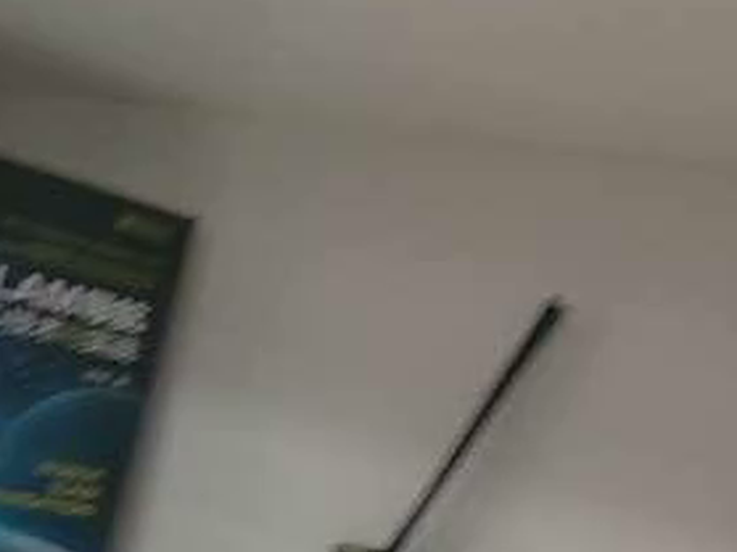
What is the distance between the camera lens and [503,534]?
0.133 m

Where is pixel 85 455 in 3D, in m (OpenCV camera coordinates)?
(-0.047, 0.031, 0.182)

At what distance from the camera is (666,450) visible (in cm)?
12.1

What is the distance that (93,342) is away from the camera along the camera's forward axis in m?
0.184

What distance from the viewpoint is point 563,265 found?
0.137 meters

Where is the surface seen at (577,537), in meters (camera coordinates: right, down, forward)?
(0.026, 0.033, 0.126)

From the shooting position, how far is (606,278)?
0.133m

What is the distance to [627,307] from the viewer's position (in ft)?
0.426

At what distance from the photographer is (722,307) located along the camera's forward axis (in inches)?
4.77

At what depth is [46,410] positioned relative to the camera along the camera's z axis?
0.588 ft

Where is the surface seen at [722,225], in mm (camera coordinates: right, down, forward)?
(43, -6, 124)

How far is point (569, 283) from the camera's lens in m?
0.136
